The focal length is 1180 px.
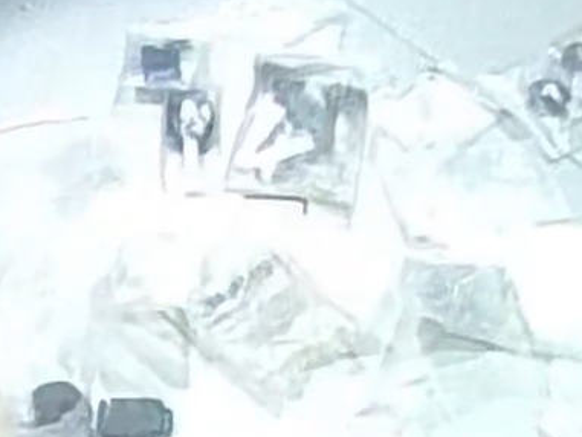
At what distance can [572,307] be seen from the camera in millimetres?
780

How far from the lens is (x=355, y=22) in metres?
0.953

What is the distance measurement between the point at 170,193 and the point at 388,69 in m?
0.202

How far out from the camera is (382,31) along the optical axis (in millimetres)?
943

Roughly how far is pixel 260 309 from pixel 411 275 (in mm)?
99

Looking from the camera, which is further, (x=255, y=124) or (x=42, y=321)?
(x=255, y=124)

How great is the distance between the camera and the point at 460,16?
978 mm

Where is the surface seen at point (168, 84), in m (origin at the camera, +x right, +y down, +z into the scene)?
(-0.089, -0.098, 0.861)

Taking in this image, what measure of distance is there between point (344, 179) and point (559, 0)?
0.284 meters

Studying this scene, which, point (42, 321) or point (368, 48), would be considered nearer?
point (42, 321)

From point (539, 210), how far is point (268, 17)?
0.271m

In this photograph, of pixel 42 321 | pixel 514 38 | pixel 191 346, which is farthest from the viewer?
pixel 514 38

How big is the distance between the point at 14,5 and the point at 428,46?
0.325 m

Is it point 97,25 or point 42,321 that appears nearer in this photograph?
point 42,321

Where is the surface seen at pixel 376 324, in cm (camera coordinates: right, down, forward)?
(5.4, 6.7, 74.7)

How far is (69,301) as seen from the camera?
674 millimetres

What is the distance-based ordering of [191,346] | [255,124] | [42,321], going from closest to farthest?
[42,321] → [191,346] → [255,124]

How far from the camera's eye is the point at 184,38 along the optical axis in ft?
2.938

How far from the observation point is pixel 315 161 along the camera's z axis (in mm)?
844

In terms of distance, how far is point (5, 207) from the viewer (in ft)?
2.118

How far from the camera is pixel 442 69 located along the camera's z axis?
2.982 ft

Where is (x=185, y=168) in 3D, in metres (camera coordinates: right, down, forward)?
(-0.074, -0.035, 0.826)

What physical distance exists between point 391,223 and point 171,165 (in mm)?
158
